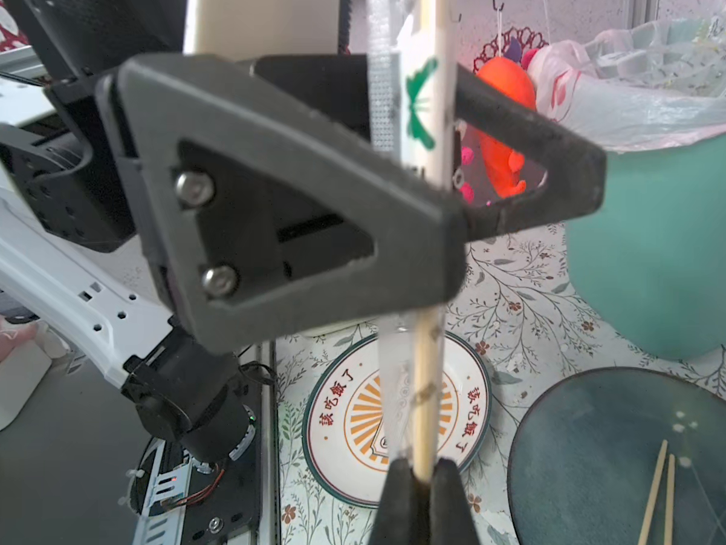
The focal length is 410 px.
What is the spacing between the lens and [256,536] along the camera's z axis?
15.89 inches

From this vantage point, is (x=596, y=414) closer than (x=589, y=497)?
No

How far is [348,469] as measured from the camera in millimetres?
404

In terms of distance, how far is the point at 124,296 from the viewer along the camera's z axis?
15.01 inches

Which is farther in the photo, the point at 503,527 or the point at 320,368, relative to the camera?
the point at 320,368

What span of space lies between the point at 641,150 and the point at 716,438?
235 millimetres

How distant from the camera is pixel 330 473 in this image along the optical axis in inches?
15.78

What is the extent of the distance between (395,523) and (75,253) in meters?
0.377

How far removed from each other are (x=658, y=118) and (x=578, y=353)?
0.831 feet

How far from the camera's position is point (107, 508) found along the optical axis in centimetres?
47.6

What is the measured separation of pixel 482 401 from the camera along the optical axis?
1.302 feet

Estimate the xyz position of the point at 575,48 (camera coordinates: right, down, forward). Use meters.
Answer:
(0.212, -0.208, 0.368)

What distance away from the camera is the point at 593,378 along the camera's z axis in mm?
366

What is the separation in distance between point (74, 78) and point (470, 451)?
35.6cm

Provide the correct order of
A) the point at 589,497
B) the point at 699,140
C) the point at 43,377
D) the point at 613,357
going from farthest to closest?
the point at 43,377
the point at 613,357
the point at 589,497
the point at 699,140

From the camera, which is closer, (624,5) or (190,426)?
(190,426)

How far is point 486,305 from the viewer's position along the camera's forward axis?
520 mm

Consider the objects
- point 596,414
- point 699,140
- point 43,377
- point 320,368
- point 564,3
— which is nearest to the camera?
point 699,140

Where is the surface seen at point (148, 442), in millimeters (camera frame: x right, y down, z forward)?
(-239, 180, 514)

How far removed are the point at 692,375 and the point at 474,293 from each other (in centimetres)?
26.1

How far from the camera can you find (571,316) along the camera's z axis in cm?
46.1

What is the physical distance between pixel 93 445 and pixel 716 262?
692 millimetres

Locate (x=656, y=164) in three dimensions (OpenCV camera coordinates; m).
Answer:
(0.222, -0.076, 0.272)
